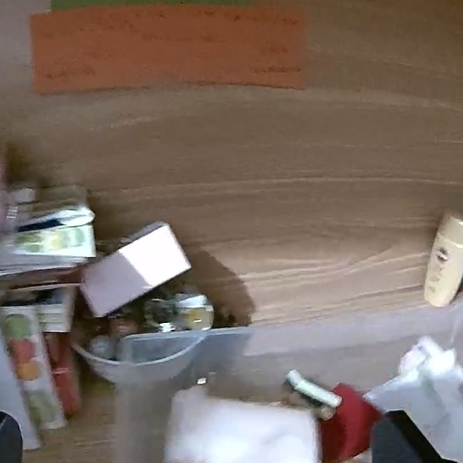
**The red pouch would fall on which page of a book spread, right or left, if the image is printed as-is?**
right

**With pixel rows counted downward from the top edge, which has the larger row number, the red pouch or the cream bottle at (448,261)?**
the red pouch

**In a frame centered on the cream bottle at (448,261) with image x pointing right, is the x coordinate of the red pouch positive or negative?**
negative

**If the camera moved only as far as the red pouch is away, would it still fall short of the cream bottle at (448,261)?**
yes

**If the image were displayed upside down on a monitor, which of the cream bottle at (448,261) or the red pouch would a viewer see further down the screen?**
the cream bottle

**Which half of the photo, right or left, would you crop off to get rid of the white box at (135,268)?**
left

